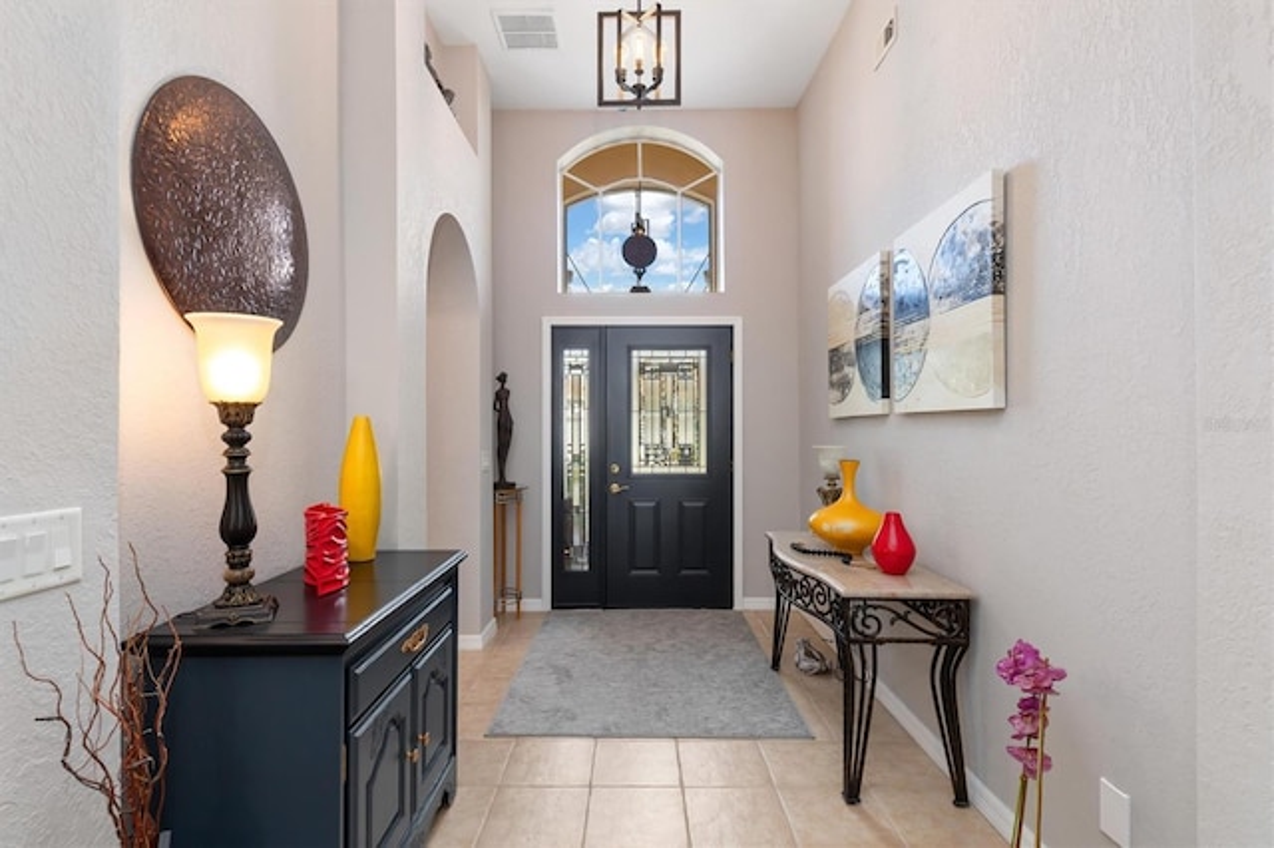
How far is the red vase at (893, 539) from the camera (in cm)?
251.4
